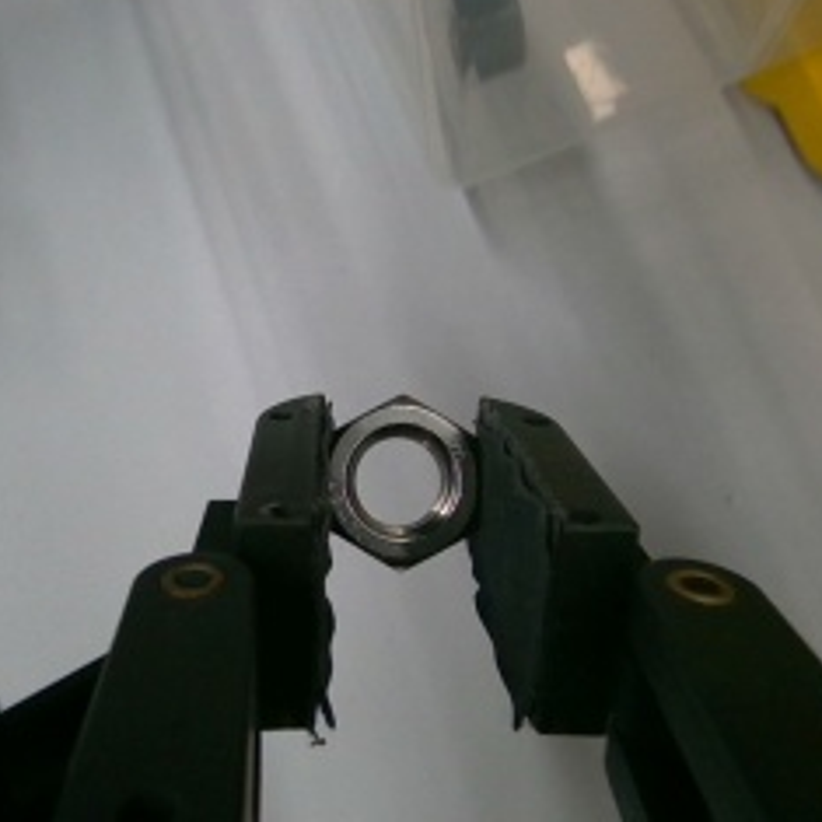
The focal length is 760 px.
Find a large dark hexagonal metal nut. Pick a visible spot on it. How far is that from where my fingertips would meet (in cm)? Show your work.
Where the fingertips would meet: pixel (384, 446), depth ≈ 11.2 cm
Large dark hexagonal metal nut: pixel (400, 421), depth ≈ 9.2 cm
Ahead = object depth − fingertip depth = 9.2 − 11.2 = -2.0 cm
Right of the fingertips ≈ 0.0 cm
Down from the fingertips ≈ -0.4 cm
Straight-line distance = √(ahead² + right² + down²) = √((-2.0)² + 0.0² + (-0.4)²) = 2.0 cm
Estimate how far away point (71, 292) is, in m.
0.202
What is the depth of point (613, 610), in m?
0.073
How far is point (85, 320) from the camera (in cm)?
19.9
